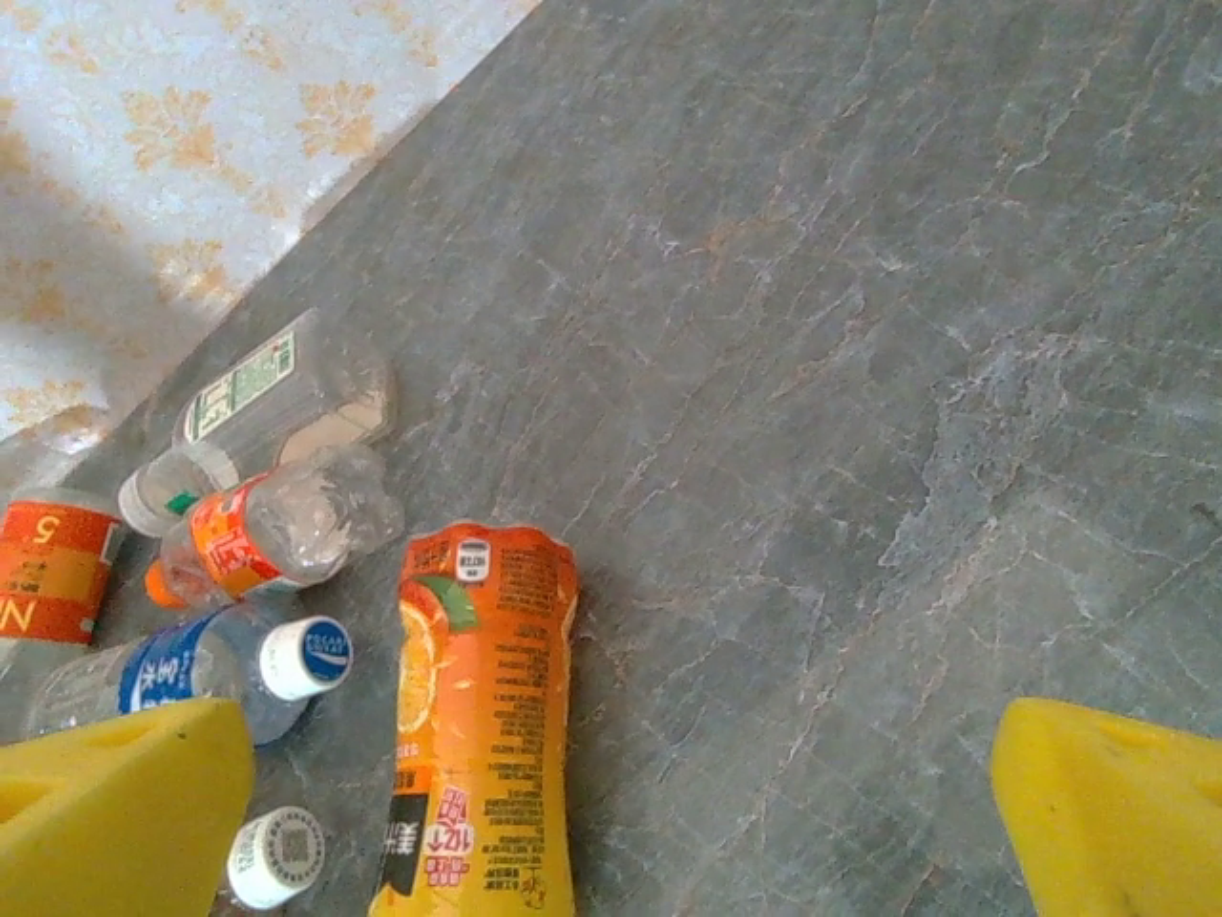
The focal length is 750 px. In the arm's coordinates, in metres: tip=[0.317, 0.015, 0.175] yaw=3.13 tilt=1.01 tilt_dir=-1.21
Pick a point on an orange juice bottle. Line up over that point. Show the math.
Orange juice bottle: pixel (482, 726)
Where the gripper would land: (895, 779)
Error right in the image ≈ -0.109 m
Error up in the image ≈ 0.016 m
Image right, in the arm's axes = (cos(yaw), sin(yaw)) = (cos(3.13), sin(3.13)) = (-1.000, 0.012)
Image up, in the arm's axes = (-sin(yaw), cos(yaw)) = (-0.012, -1.000)
Move = error right · image right + error up · image up = -0.109 · (-1.000, 0.012) + 0.016 · (-0.012, -1.000) = (0.109, -0.017) m
New position = tip + move = (0.317, 0.015) + (0.109, -0.017) = (0.426, -0.002) m
Distance to move = √(0.109² + (-0.017)²) = 0.110 m
Lined up already (within 0.02 m)? 0.110 ≥ 0.02, so no
